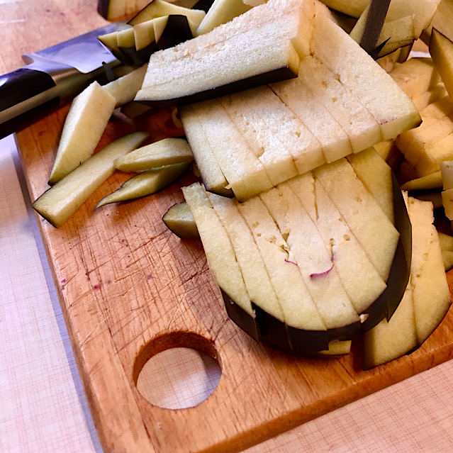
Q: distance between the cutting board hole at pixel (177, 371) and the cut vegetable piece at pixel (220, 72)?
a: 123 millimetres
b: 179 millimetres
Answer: a
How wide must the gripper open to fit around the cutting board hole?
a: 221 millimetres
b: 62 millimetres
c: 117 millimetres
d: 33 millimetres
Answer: d
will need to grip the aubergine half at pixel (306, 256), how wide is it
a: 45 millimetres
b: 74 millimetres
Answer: b
